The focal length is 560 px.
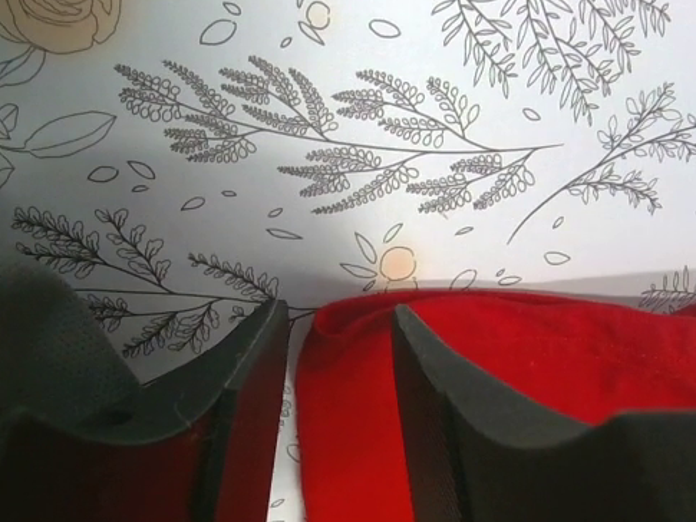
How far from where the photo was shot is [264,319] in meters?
0.13

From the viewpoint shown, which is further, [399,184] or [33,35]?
[399,184]

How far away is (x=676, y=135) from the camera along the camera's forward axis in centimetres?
16.6

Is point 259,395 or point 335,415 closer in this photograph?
point 259,395

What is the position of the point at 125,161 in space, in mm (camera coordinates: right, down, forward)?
(-52, -23, 130)

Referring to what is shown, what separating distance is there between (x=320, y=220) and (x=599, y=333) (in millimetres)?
94

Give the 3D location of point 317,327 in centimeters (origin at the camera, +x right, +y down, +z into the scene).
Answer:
(-0.8, 1.8, 15.5)

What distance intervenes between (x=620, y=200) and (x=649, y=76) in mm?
36

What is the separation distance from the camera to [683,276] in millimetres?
185

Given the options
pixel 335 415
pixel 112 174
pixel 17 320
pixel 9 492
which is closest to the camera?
pixel 9 492

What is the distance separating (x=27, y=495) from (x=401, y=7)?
12.8 centimetres

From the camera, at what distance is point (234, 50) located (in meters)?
0.13

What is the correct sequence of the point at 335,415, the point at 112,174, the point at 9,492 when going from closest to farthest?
the point at 9,492 < the point at 112,174 < the point at 335,415

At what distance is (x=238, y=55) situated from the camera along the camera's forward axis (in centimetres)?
12.9

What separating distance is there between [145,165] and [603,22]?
0.12 meters

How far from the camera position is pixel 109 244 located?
0.14 meters

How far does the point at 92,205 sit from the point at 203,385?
0.214ft

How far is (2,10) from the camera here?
0.373ft

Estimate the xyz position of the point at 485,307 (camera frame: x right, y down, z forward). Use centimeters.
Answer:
(4.0, 1.4, 16.5)

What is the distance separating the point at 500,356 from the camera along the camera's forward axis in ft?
0.56

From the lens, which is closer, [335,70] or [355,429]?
[335,70]

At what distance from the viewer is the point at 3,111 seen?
120 mm

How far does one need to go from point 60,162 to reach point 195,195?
31 millimetres
